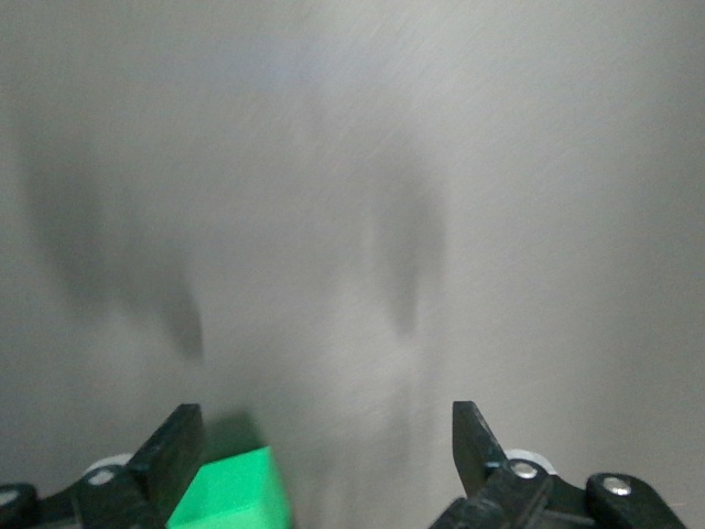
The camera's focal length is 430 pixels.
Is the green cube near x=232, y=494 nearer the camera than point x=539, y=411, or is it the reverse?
green cube near x=232, y=494
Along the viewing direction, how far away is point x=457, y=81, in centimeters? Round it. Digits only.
17
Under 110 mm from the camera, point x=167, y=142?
no
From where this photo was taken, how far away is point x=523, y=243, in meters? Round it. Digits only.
0.19
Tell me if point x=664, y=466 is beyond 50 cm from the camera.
no
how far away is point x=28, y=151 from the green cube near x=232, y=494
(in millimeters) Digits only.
151
